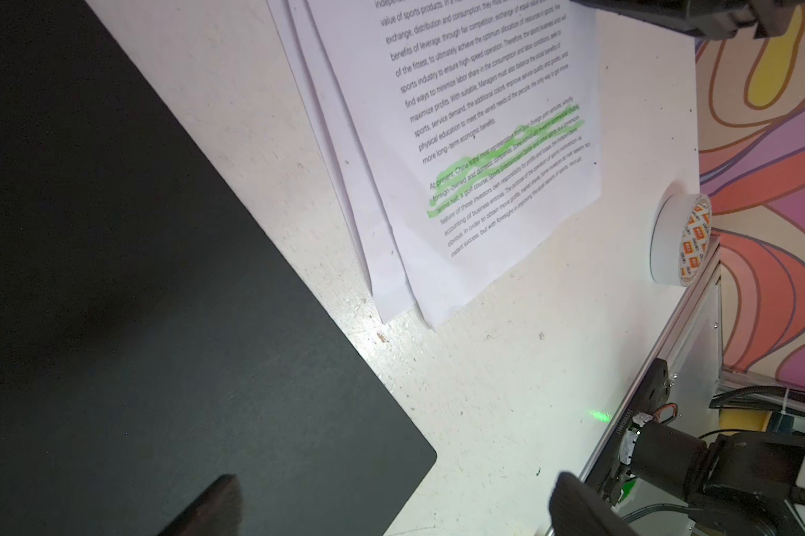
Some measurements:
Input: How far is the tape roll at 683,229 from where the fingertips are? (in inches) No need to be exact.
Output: Close to 16 inches.
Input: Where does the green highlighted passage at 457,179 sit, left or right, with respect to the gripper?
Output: Should be right.
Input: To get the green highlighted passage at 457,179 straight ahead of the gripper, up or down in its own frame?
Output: The gripper should go up.
